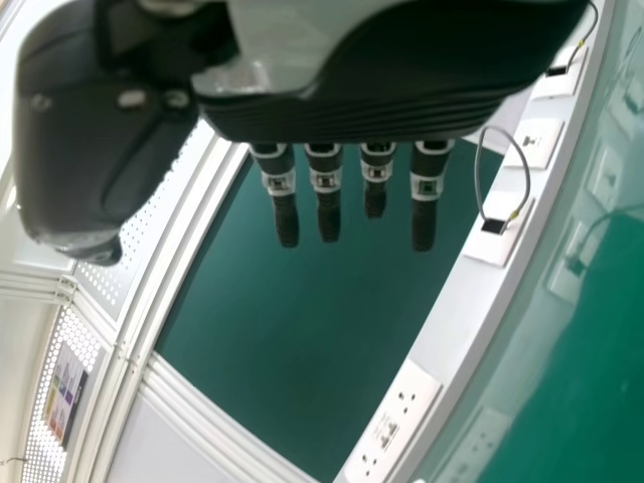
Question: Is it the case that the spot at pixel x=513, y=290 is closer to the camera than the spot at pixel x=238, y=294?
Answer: Yes

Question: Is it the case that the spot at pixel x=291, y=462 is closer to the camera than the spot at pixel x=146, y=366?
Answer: Yes

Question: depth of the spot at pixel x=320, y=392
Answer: 0.607 meters

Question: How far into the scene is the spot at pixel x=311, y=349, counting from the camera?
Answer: 0.628 meters

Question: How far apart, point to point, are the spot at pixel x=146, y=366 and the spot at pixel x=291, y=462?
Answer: 0.389 meters

